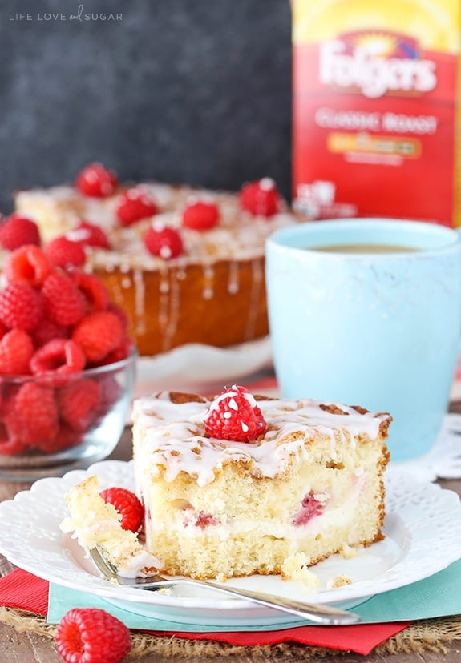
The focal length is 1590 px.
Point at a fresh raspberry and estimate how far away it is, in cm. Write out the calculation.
Position in the image: (33, 414)
Endpoints: (29, 444), (36, 383)
Apparent size = √((36 - 29)² + (444 - 383)²) = 61 px
Actual size ≈ 2.6 cm
Distance from the camera = focal length · actual size / apparent size = 1590 · 2.6 / 61 = 67.8 cm
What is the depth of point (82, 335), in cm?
67.9
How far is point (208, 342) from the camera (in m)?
0.814
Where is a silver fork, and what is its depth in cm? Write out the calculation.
Position in the image: (256, 597)
Endpoints: (95, 564), (359, 619)
Apparent size = √((359 - 95)² + (619 - 564)²) = 270 px
Actual size ≈ 9.0 cm
Distance from the camera = focal length · actual size / apparent size = 1590 · 9.0 / 270 = 53.0 cm
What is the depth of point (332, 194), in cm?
87.9
